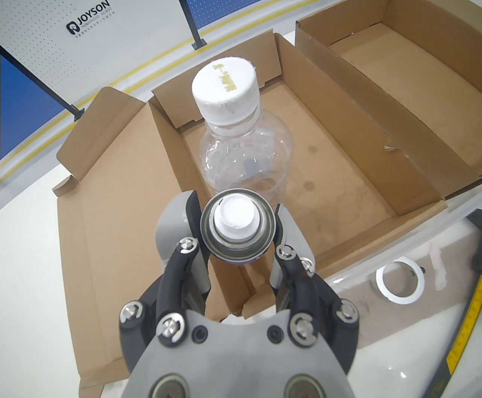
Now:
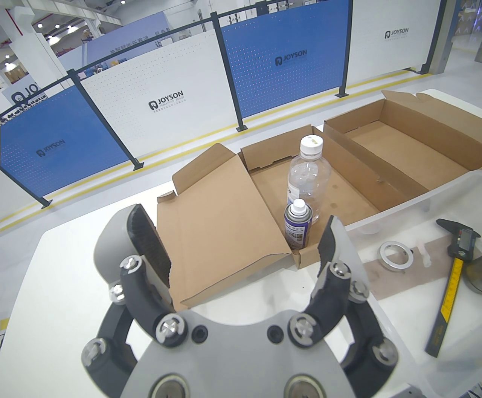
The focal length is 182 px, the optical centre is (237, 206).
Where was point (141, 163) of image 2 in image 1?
[81, 110]
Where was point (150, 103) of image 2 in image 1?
[69, 25]
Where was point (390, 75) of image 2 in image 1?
out of view
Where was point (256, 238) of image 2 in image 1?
hidden
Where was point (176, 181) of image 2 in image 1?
[66, 163]
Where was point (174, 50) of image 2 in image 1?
out of view
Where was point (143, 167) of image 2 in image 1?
[85, 115]
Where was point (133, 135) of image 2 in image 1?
[59, 74]
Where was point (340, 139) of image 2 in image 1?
[322, 57]
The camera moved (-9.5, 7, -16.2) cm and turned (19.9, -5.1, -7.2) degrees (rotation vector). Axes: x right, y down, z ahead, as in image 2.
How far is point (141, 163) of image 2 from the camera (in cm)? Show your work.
In image 1: (81, 110)
Lens distortion: too large to triangulate
Depth ≈ 235.9 cm
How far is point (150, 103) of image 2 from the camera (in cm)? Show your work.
In image 1: (69, 25)
Lens distortion: too large to triangulate
Depth ≈ 197.1 cm
